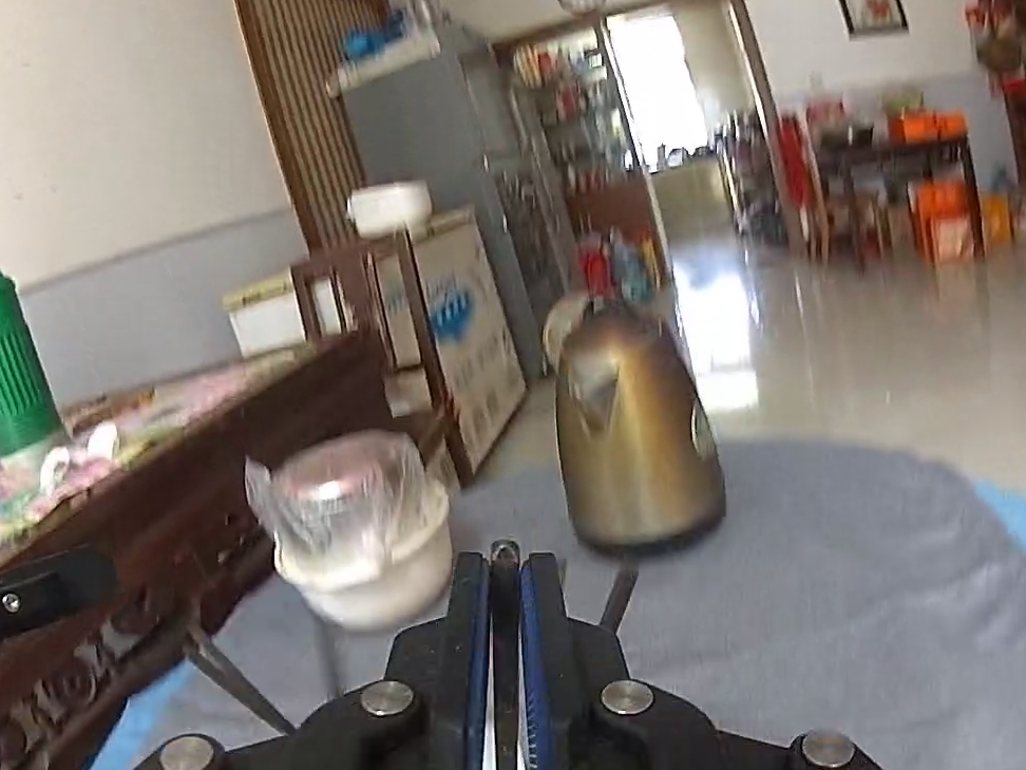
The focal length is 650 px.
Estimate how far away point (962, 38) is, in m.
3.083
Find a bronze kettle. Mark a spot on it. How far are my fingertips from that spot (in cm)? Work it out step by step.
Where the fingertips would meet: pixel (501, 578), depth: about 12.9 cm
Bronze kettle: pixel (635, 444), depth: about 54.6 cm
Ahead = object depth - fingertip depth = 54.6 - 12.9 = 41.7 cm
Right of the fingertips: about 11.8 cm
Down from the fingertips: about 0.2 cm
Total distance = sqrt(ahead^2 + right^2 + down^2) = sqrt(41.7^2 + 11.8^2 + 0.2^2) = 43.3 cm
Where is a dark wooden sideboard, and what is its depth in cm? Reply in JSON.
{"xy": [184, 548], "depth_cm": 65.2}
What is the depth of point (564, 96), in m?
4.281
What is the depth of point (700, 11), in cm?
377.8
